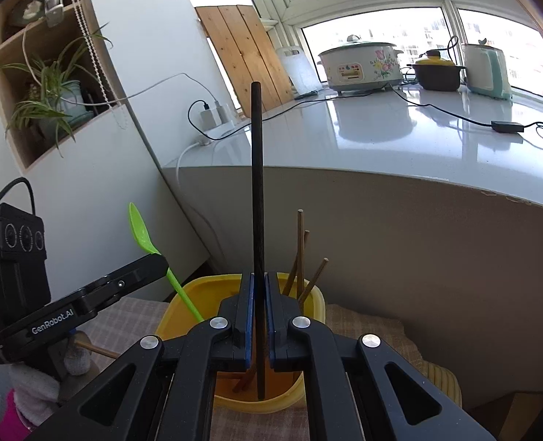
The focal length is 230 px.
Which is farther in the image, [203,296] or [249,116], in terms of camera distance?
[249,116]

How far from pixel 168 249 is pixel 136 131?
0.330 metres

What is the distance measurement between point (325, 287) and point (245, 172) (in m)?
0.214

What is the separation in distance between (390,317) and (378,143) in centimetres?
24.2

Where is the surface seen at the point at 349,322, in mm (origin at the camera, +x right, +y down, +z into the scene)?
(107, 137, 270)

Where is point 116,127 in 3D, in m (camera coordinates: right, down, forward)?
(-0.363, -0.220, 0.405)

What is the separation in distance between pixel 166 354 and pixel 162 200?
1.793 ft

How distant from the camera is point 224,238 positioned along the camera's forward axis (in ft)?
1.619

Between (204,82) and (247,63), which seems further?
(247,63)

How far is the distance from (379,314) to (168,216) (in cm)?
53.8

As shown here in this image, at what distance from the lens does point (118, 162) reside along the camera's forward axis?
43.2cm

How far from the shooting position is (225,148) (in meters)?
0.424

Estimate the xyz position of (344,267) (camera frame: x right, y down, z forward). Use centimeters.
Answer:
(9.7, 6.3, 28.6)

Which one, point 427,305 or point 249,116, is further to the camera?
point 249,116

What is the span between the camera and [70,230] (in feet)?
1.202

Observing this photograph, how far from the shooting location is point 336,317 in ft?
0.931

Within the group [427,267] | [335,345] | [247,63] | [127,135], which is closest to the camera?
[335,345]

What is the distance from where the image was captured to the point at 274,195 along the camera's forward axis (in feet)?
0.963

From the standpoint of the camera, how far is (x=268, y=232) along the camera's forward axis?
35.5 cm

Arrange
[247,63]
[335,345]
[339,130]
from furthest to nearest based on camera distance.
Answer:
[247,63] → [339,130] → [335,345]

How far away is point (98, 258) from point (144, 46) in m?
0.555

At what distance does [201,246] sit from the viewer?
65.8cm

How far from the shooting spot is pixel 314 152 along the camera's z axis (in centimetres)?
26.4
